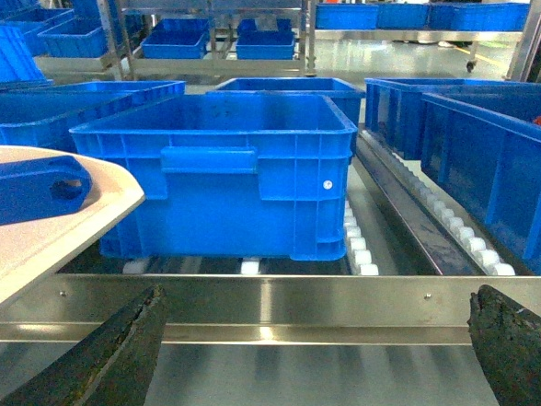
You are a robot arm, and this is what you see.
The scene depth at the spot at pixel (5, 247) is 27.6 centimetres.
The nearer to the camera, of the spot at pixel (121, 362) and the spot at pixel (340, 193), is the spot at pixel (121, 362).
Looking through the camera, the spot at pixel (189, 233) is about 45.3 centimetres away.
From where the picture was taken, the spot at pixel (293, 143) is about 39.5 centimetres away.
The spot at pixel (165, 183) and the spot at pixel (382, 194) are 39.3 centimetres apart.
